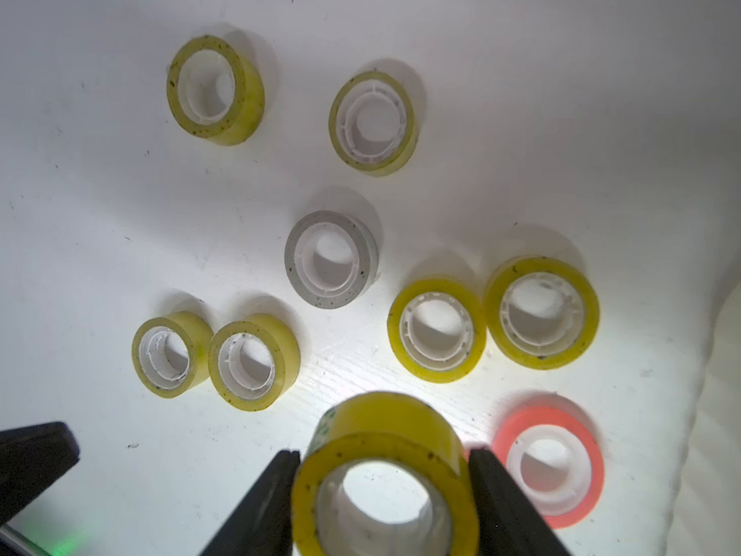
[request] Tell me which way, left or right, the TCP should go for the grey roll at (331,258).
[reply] left
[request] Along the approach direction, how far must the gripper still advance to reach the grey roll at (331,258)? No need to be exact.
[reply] 11 centimetres
